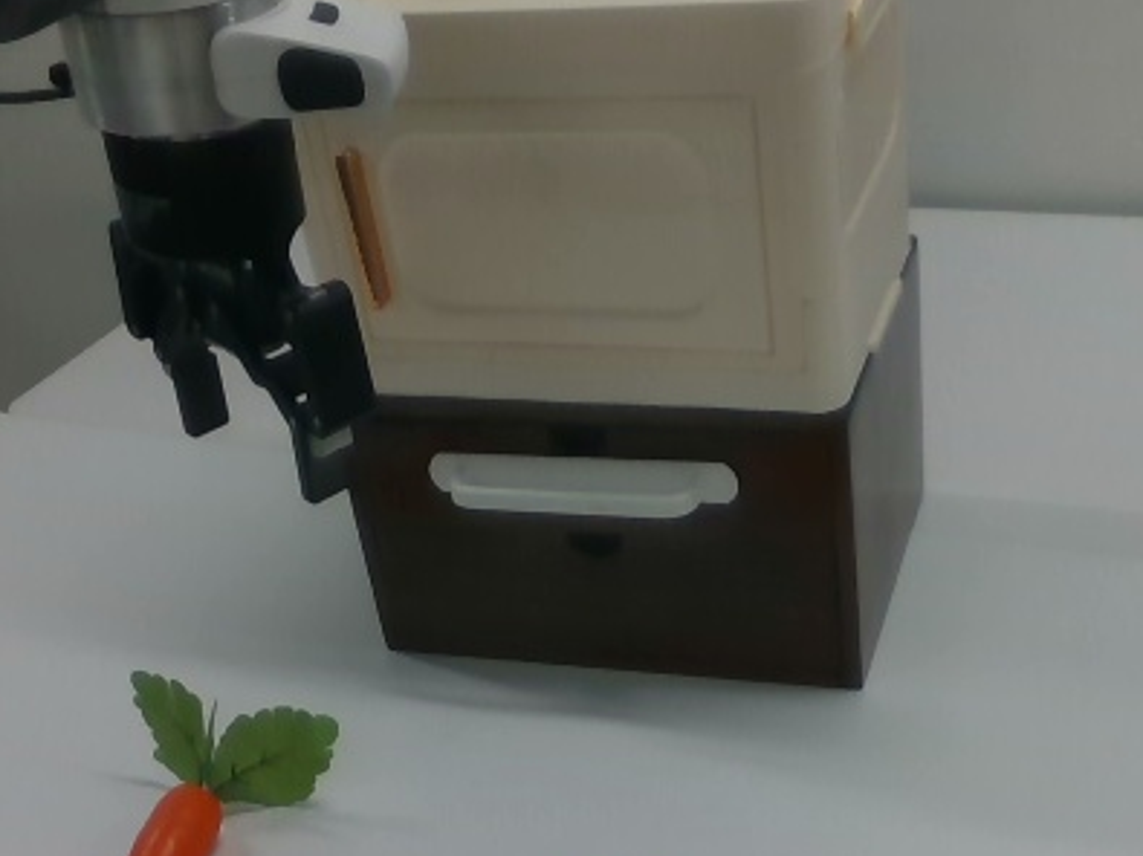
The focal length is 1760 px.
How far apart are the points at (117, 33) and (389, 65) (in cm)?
10.1
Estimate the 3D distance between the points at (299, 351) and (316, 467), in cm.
6.3
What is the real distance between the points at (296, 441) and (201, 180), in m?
0.118
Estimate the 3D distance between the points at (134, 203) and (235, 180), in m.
0.044
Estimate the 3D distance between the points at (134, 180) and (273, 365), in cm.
9.3
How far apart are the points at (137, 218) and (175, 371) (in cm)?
10.9
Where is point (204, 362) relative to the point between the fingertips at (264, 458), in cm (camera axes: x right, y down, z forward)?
-3.0, -4.5, 1.0
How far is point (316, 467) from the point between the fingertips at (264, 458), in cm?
5.7
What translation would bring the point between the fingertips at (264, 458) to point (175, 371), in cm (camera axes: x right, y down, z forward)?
-4.1, -4.0, 0.0
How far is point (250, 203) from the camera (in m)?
0.703
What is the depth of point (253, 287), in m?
0.721
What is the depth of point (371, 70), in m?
0.671
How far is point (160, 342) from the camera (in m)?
0.800
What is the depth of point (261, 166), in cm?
70.1
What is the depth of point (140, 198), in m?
0.702
